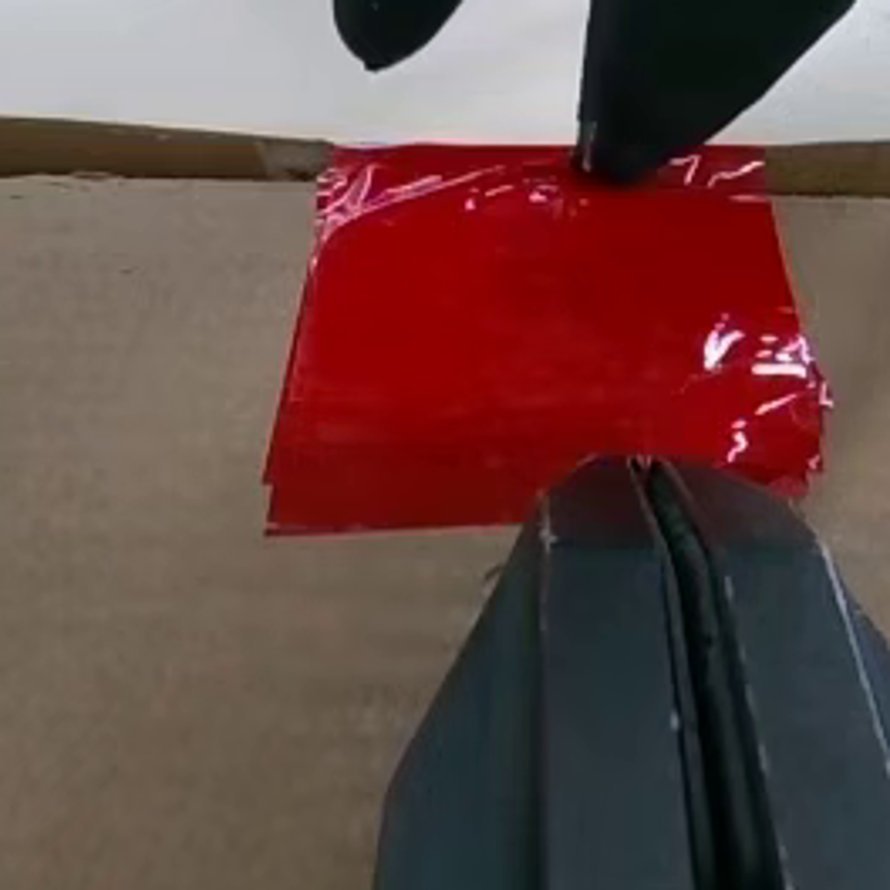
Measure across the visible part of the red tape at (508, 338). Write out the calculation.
Real size ≈ 4.4 cm
Edge pixels: (294, 338), (804, 338)
Size in pixels = 804 − 294 = 510 px
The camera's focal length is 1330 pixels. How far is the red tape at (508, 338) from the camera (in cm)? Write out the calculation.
Distance = focal length × real size ÷ size in pixels = 1330 × 4.4 ÷ 510 = 11.5 cm
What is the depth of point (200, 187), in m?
0.13
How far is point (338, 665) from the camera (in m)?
0.10
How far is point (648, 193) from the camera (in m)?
0.13
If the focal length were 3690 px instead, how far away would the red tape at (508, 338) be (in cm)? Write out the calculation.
Distance = focal length × real size ÷ size in pixels = 3690 × 4.4 ÷ 510 = 31.8 cm
